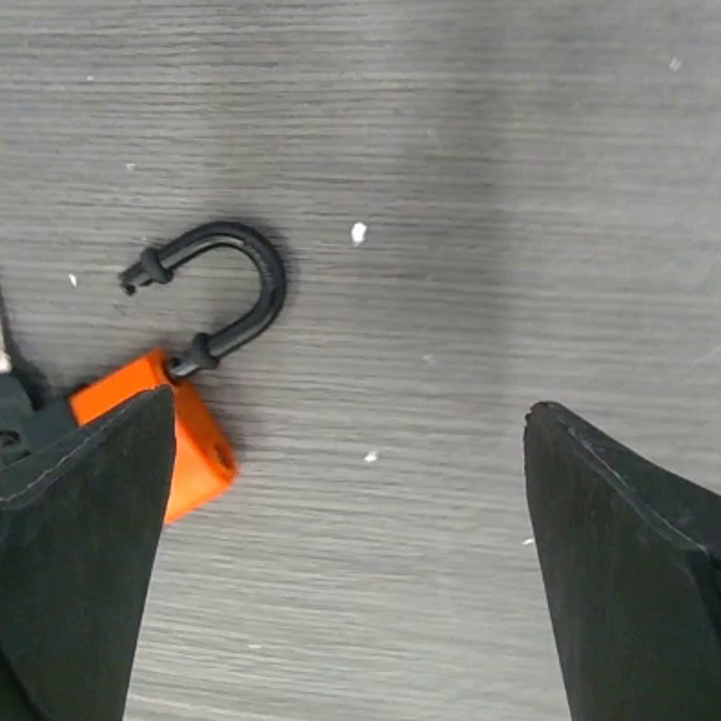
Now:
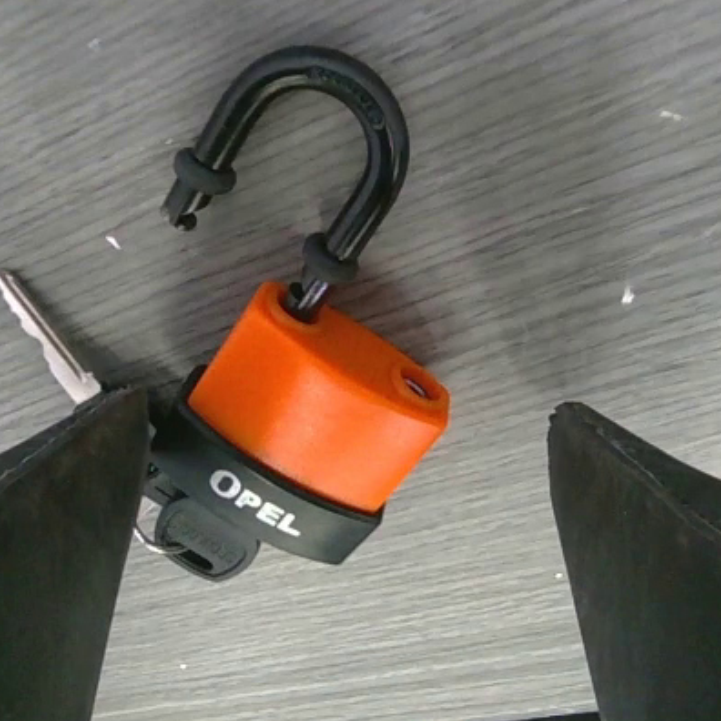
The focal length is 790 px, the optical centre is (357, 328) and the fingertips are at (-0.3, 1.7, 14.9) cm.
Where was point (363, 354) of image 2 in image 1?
[196, 422]
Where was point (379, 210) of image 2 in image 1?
[247, 337]
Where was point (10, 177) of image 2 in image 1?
[30, 209]
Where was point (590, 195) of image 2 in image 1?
[371, 385]
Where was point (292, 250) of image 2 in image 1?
[185, 337]
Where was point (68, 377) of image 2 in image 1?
out of view
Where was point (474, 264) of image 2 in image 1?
[287, 396]
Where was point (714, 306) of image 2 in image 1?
[417, 485]
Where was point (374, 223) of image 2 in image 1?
[240, 343]
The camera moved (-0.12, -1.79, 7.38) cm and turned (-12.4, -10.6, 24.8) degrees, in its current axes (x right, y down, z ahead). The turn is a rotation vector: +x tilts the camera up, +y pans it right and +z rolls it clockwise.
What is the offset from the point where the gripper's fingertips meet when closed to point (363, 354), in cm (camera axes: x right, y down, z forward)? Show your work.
Same point in image 1: (196, 422)
Lens distortion: small
With the camera's turn undone = (196, 422) rotated by (12.4, 10.6, -24.8) degrees = (358, 282)
Shift in y = 282 - 354 = -72 px
Pixels from centre = 282 - 328 = -46 px
Depth = (focal length · move down - pixels from centre · move ahead) / shift = (790 · (-1.79) - (-46) · 7.38) / (-72) = (-1414.1 - (-339.48)) / (-72) = -1074.62 / (-72) = 14.9 cm
Right of the camera = (x - centre x) · depth / focal length = (363 - 357) · 14.9 / 790 = 0.1 cm
Down from the camera = (y - centre y) · depth / focal length = (354 - 328) · 14.9 / 790 = 0.5 cm
From the fingertips = (right, down, depth) - fingertips = (0.1, 0.5, 14.9) - (-0.3, 1.7, 14.9) = (0.4, -1.2, 0.0) cm
Would the fingertips close on that exact spot? maybe
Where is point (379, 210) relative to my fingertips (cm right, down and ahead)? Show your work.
Same point in image 1: (247, 337)
Lens distortion: small
With the camera's turn undone = (247, 337) rotated by (12.4, 10.6, -24.8) degrees = (366, 184)
Shift in y = 184 - 210 = -26 px
Pixels from centre = 184 - 328 = -144 px
Depth = (focal length · move down - pixels from centre · move ahead) / shift = (790 · (-1.79) - (-144) · 7.38) / (-26) = (-1414.1 - (-1062.72)) / (-26) = -351.38 / (-26) = 13.5 cm
Right of the camera = (x - centre x) · depth / focal length = (379 - 357) · 13.5 / 790 = 0.4 cm
Down from the camera = (y - centre y) · depth / focal length = (210 - 328) · 13.5 / 790 = -2.0 cm
From the fingertips = (right, down, depth) - fingertips = (0.4, -2.0, 13.5) - (-0.3, 1.7, 14.9) = (0.7, -3.7, -1.4) cm
Would the fingertips close on that exact spot? no
